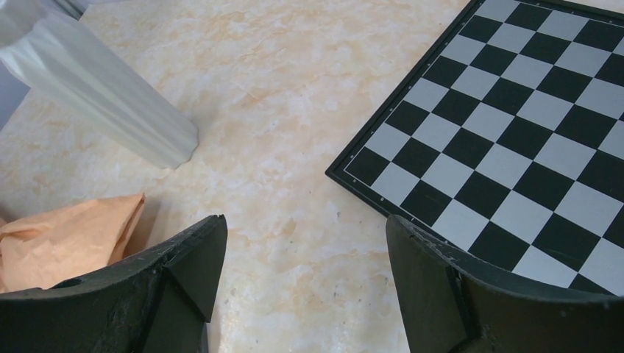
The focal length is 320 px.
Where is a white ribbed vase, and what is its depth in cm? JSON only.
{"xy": [57, 58], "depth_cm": 28.4}
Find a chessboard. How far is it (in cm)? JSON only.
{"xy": [484, 156], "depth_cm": 30.5}
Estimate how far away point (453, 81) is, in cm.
35.0
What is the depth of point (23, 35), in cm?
26.6
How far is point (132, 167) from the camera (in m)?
0.477
